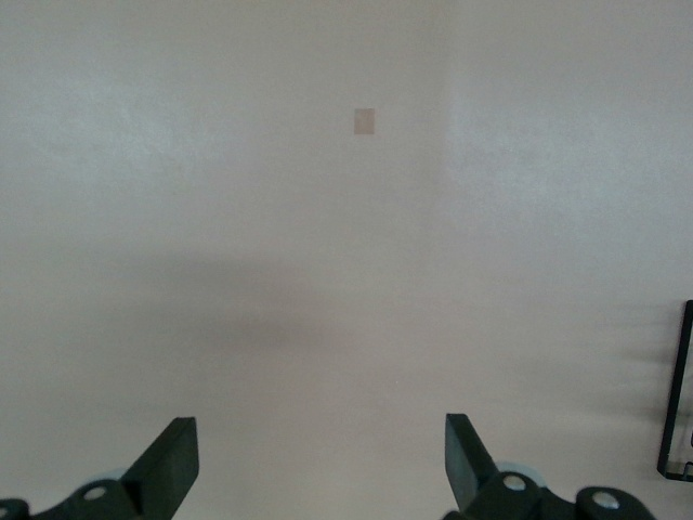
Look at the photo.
What is the distance between the camera and the surface at 25,27?
Answer: approximately 20.2 inches
What is the distance between the camera and the surface at 284,122?
Answer: approximately 19.9 inches
What is the distance between the camera and the surface at 42,273?
Answer: approximately 21.8 inches
